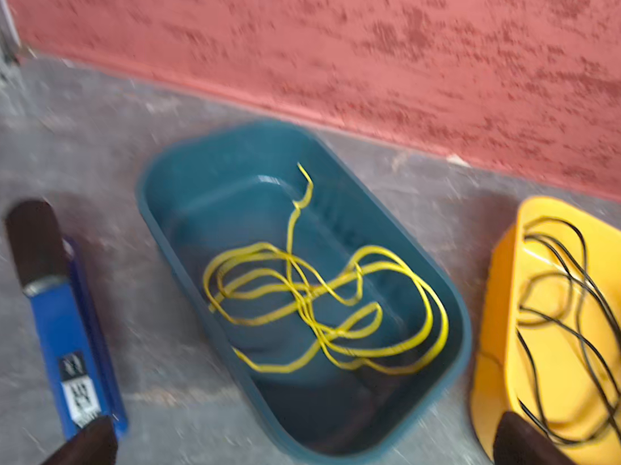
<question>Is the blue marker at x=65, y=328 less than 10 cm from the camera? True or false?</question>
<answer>False</answer>
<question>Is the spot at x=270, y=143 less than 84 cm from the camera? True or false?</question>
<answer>True</answer>
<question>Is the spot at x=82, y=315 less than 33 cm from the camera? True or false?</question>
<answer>True</answer>
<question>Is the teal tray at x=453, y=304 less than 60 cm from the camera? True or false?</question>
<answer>True</answer>
